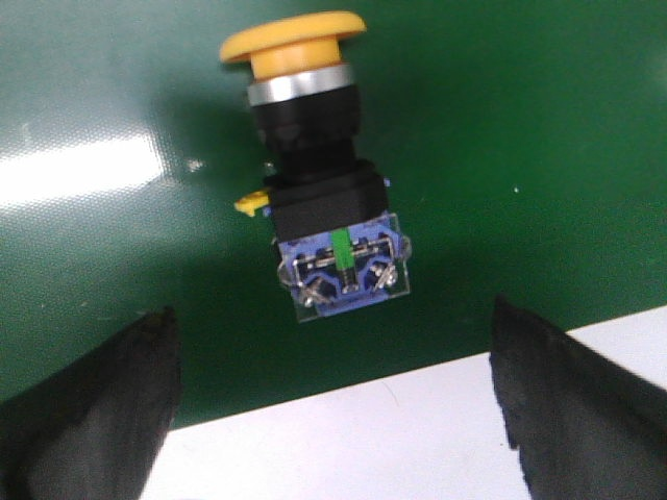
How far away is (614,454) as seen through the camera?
0.241 ft

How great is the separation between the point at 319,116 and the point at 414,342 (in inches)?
3.47

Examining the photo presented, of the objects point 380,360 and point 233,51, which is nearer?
point 233,51

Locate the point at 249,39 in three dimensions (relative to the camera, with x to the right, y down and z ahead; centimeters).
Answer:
(-2.2, -4.9, 13.5)

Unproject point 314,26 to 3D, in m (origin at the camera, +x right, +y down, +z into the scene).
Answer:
(-0.005, -0.052, 0.133)

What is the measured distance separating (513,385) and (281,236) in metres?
0.068

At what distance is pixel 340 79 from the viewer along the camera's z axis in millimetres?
137

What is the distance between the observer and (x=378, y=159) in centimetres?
16.5

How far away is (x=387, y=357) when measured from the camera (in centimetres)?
17.9

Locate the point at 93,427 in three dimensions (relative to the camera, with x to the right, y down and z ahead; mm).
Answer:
(-36, 30, 76)

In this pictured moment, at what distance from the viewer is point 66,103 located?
0.489ft

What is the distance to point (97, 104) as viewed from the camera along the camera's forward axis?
0.151 meters

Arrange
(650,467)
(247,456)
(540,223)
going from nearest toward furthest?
1. (650,467)
2. (540,223)
3. (247,456)

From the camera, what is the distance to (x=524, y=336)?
98mm

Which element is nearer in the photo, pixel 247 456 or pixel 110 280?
pixel 110 280

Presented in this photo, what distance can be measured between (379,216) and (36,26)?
11.0 cm

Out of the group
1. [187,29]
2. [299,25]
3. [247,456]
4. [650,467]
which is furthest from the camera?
[247,456]

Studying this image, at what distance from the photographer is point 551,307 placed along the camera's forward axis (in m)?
0.184

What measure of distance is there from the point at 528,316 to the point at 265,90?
0.280ft

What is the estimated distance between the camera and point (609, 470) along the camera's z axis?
0.075 m

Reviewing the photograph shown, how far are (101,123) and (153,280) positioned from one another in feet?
0.163

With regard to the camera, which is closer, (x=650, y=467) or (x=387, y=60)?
(x=650, y=467)

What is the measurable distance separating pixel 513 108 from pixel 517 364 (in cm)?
9.7
